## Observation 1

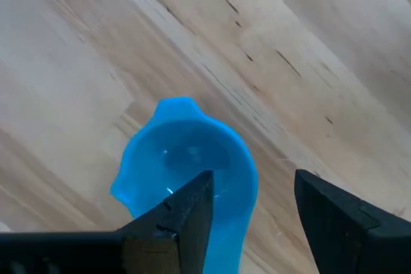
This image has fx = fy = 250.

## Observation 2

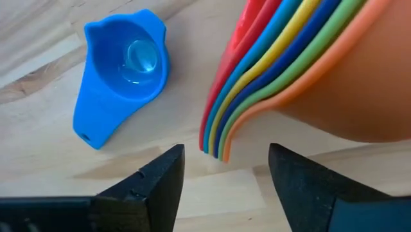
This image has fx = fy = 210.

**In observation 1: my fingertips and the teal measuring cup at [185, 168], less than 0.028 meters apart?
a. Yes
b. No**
b. No

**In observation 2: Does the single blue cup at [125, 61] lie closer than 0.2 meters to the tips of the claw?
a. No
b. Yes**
b. Yes

